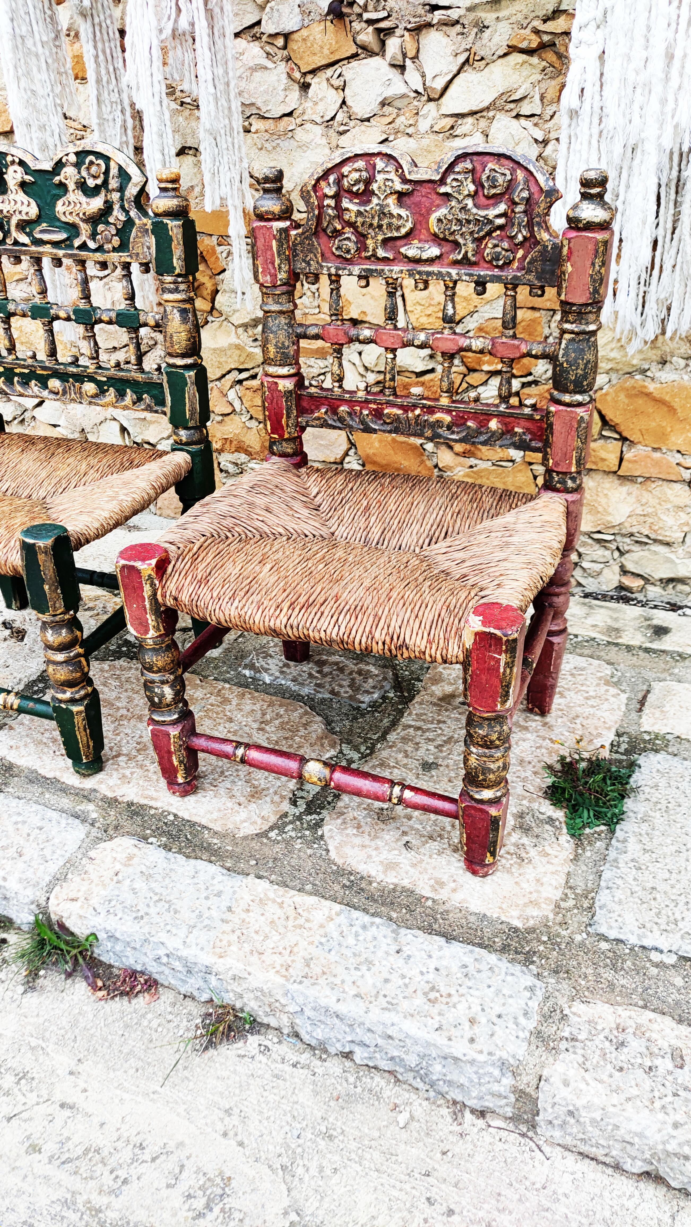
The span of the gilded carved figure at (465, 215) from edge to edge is 11 cm.
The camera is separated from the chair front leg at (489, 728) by 140 cm.
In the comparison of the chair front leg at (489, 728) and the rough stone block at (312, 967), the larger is the rough stone block.
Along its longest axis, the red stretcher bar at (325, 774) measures 37 cm.
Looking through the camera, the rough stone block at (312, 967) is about 141 cm away.
